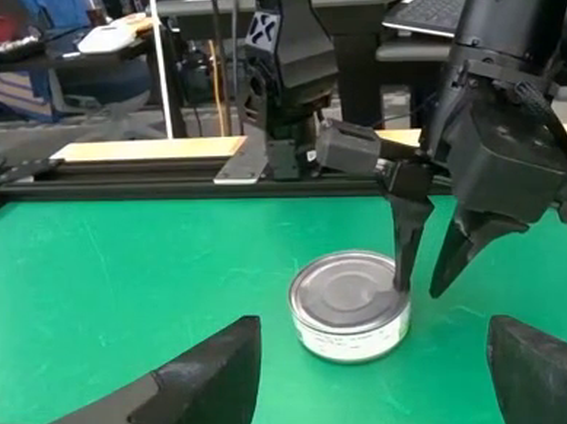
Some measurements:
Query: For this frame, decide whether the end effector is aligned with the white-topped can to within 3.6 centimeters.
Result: Nope
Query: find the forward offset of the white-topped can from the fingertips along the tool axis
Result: 18.8 centimeters
